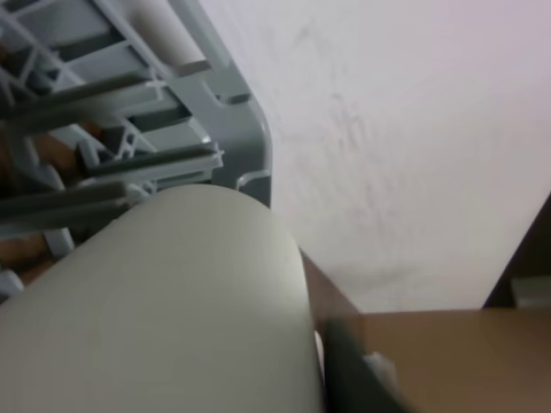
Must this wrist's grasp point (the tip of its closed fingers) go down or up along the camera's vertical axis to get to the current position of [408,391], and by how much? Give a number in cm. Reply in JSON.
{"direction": "down", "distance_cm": 50.5}

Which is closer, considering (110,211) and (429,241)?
(110,211)

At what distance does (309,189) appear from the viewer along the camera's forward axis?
17.63 inches

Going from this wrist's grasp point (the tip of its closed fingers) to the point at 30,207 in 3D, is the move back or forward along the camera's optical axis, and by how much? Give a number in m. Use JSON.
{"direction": "forward", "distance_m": 0.045}

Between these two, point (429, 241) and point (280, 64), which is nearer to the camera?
point (280, 64)

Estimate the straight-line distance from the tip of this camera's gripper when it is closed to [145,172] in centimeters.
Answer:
14.4

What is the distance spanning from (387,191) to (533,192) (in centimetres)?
17.9

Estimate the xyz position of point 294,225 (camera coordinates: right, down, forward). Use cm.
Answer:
(2.8, 2.8, 54.4)

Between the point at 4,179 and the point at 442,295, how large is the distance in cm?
98.1

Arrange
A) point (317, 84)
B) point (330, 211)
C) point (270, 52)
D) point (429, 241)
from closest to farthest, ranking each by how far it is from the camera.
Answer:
point (270, 52) → point (317, 84) → point (330, 211) → point (429, 241)

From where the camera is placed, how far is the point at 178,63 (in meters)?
0.208

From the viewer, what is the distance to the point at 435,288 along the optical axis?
884 mm

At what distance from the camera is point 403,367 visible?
1.095m

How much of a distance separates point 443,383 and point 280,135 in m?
1.014

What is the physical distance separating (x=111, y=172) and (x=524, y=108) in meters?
0.327

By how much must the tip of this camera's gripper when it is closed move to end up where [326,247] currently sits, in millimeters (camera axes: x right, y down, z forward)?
(85, 35, 535)

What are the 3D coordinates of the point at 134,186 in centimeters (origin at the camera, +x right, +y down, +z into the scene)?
(-8.9, -1.3, 24.0)

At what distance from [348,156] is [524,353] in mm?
989

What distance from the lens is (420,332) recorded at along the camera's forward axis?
44.14 inches

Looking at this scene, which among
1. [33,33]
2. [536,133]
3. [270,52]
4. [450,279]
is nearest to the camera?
[33,33]

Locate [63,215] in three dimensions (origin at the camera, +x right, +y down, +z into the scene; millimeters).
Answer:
(-76, 3, 136)

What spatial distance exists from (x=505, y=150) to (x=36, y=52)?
0.394m

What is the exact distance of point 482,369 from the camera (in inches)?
40.18

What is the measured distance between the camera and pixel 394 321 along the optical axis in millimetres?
1159

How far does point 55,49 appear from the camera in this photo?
0.199m

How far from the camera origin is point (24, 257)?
0.598 ft

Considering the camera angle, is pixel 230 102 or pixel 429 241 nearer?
pixel 230 102
